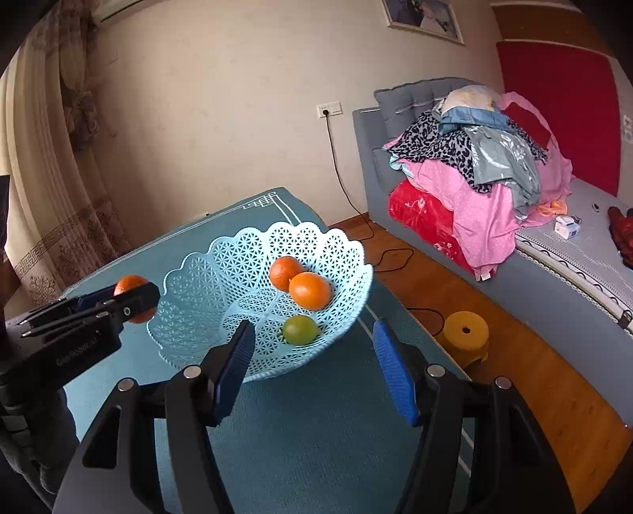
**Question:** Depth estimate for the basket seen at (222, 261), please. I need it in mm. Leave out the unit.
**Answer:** 287

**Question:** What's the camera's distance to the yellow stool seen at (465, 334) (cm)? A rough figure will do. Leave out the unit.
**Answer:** 74

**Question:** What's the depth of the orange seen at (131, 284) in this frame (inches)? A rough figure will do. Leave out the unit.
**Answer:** 6

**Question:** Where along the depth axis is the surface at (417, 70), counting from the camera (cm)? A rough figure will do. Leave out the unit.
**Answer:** 143

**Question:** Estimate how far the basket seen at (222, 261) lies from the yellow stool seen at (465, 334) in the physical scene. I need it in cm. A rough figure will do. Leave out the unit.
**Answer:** 85

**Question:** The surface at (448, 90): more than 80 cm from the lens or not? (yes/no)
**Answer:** yes

